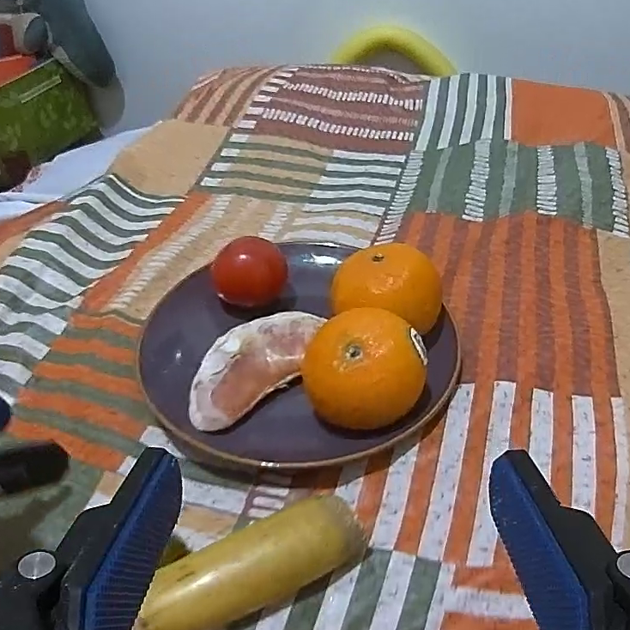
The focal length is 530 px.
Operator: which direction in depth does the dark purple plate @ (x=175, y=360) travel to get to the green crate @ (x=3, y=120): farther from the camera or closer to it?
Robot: Farther.
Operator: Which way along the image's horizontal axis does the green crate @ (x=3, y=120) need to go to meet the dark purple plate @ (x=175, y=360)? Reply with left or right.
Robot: Right.
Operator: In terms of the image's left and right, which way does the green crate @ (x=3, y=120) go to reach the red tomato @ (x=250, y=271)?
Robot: Right.
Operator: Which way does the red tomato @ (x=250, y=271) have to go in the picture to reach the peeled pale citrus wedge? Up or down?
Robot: Down.
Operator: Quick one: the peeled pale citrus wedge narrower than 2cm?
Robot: No.
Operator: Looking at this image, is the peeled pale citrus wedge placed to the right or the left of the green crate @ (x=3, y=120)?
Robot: Right.
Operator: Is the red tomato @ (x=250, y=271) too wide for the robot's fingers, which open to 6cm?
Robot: No.
